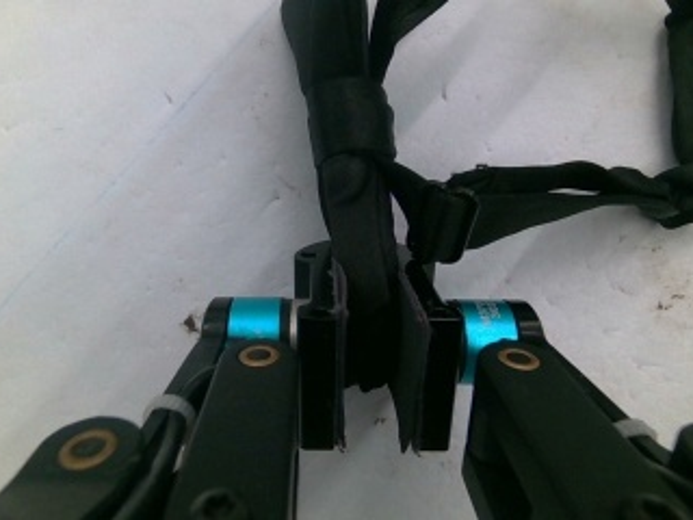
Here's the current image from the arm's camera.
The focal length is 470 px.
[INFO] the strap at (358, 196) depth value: 8.4cm.
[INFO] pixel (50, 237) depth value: 11.3cm.
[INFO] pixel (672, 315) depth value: 12.0cm.
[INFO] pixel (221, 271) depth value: 11.5cm.
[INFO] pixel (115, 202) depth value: 11.5cm.
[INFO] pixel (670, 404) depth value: 11.7cm.
